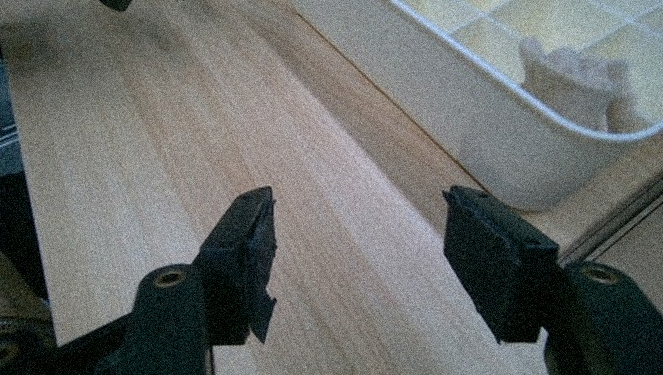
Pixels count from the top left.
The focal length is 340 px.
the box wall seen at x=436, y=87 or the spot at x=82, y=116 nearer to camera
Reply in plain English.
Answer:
The closer one is the box wall seen at x=436, y=87.
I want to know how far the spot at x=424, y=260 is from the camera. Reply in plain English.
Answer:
It's about 18.5 cm away.
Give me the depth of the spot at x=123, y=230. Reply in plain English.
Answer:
Looks like 20.5 cm.
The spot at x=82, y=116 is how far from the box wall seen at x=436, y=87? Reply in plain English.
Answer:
The distance is about 25.9 cm.
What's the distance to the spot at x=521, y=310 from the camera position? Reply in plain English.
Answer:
7.0 cm from the camera.
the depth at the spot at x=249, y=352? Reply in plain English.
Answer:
It's roughly 16.6 cm from the lens.
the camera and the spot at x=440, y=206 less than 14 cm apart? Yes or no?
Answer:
no
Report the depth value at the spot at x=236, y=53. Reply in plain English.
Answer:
Approximately 28.6 cm.
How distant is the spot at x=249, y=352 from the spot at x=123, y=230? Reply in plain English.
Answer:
~10.9 cm
